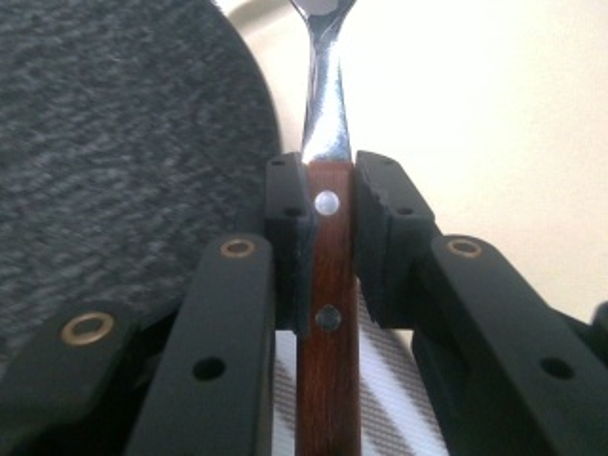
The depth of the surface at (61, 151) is 0.157 meters.
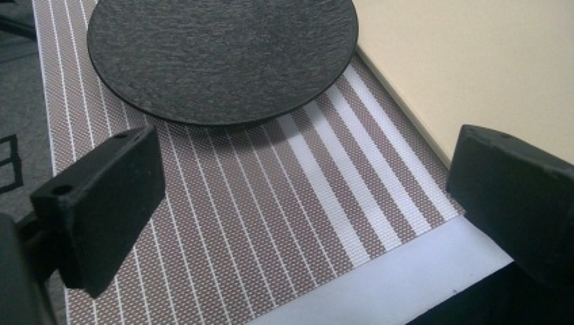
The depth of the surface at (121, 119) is 0.210 meters.
